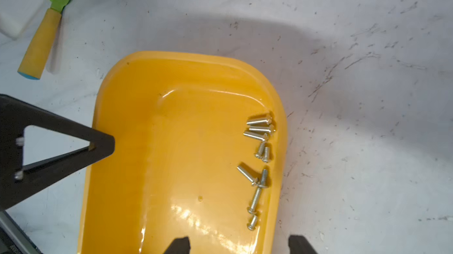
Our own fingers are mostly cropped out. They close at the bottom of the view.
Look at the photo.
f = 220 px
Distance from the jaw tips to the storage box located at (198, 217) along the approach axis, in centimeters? Approximately 10.6 centimeters.
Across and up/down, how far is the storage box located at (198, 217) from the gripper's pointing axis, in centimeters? 4.2 centimeters to the left / 9.8 centimeters down.
